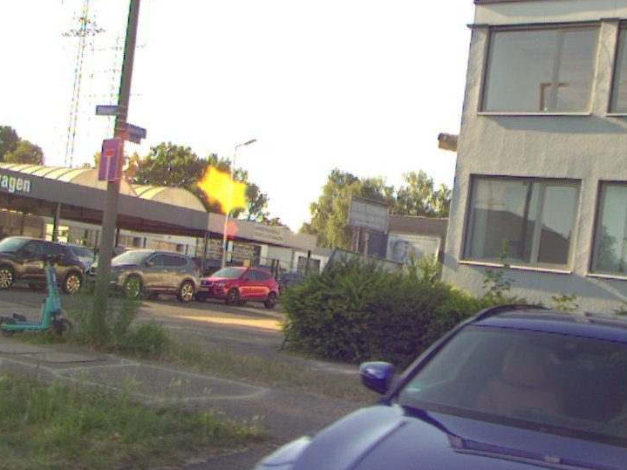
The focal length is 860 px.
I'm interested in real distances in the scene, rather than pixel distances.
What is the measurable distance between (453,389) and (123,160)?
9.10 metres

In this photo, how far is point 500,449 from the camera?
12.7 ft

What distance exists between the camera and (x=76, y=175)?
3963 centimetres

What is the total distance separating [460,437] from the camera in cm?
321

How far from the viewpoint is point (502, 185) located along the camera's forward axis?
61.5 ft

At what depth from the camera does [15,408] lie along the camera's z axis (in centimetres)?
714

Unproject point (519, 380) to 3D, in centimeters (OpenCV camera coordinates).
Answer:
(115, 78, 470)

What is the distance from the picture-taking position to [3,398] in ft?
23.4

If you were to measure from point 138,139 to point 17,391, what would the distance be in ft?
18.8

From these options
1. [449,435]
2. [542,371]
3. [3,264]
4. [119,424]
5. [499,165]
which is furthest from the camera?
[3,264]

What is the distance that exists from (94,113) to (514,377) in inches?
380

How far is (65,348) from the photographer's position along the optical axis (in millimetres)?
12189

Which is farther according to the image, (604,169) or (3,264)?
(3,264)

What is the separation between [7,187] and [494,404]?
33674 millimetres

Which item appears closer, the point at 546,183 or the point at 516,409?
the point at 516,409

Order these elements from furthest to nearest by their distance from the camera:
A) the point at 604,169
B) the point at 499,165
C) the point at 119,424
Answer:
the point at 499,165
the point at 604,169
the point at 119,424

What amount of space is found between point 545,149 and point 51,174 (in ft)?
91.7

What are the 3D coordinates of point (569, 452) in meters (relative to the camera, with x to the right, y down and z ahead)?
(0.94, 0.77, 3.09)

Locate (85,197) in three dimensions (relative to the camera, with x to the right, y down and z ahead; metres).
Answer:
(-10.09, -1.51, 38.88)

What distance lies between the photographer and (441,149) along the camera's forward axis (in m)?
28.0

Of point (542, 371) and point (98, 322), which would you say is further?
point (98, 322)

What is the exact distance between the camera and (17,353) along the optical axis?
1108 cm

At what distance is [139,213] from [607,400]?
38.3m
